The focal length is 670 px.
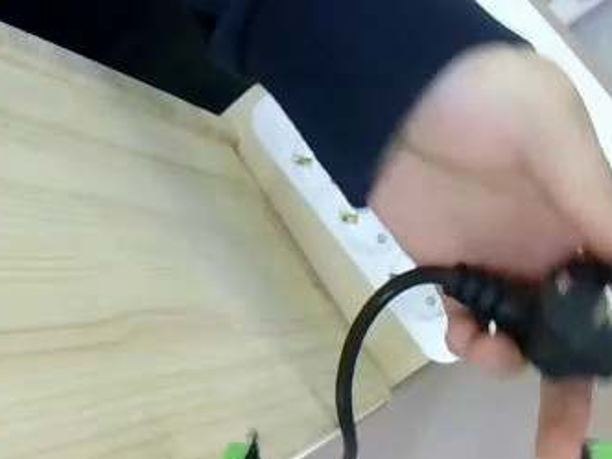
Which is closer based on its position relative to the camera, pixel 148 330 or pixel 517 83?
pixel 517 83

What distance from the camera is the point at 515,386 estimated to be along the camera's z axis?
383 millimetres

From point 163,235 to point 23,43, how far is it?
10.2 centimetres

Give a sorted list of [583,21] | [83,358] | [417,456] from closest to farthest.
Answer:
[83,358] < [417,456] < [583,21]

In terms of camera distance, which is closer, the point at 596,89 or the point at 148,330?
the point at 148,330

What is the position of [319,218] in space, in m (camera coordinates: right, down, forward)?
(0.008, -0.006, 0.372)

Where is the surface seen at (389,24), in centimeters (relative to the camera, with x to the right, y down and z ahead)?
(2.4, -6.1, 19.0)

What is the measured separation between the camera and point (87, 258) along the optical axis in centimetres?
21.0

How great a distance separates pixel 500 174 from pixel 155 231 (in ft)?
0.45

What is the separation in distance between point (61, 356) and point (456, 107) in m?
0.13

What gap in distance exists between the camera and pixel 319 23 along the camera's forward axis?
198 millimetres

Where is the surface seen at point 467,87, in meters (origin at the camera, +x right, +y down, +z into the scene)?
(0.045, -0.041, 0.183)

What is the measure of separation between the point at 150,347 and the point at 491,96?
130 mm

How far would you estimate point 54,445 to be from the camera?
0.482 ft

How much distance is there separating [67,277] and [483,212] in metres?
0.13

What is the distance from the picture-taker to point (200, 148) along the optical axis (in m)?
0.36

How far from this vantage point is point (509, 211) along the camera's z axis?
0.648 ft

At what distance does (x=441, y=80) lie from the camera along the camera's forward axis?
0.612 feet

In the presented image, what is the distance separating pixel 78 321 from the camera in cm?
18.5

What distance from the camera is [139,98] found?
12.89 inches

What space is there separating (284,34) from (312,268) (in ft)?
0.65

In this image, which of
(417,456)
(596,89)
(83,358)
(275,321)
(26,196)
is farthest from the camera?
(417,456)

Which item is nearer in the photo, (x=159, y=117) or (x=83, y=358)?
(x=83, y=358)
